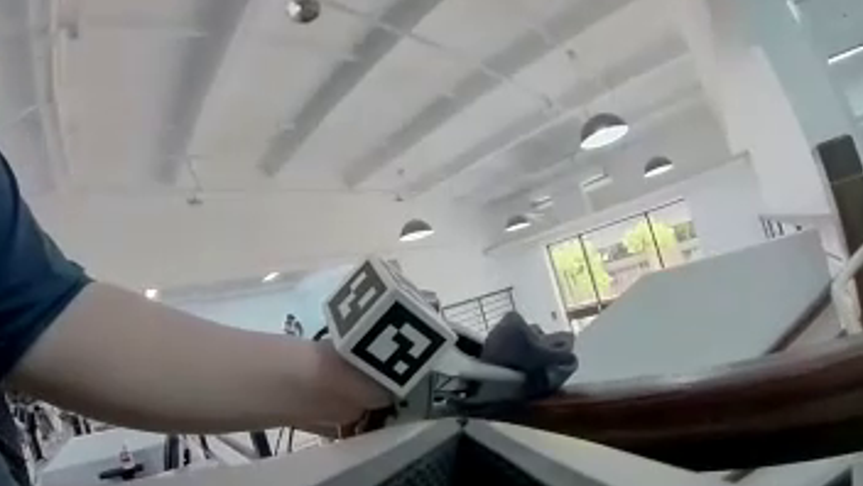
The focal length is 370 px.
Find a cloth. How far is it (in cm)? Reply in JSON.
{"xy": [516, 347], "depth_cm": 34.7}
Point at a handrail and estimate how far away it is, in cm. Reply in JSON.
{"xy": [756, 416], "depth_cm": 21.3}
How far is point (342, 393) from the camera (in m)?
0.265
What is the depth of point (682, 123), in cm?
582.8
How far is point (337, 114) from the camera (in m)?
4.268
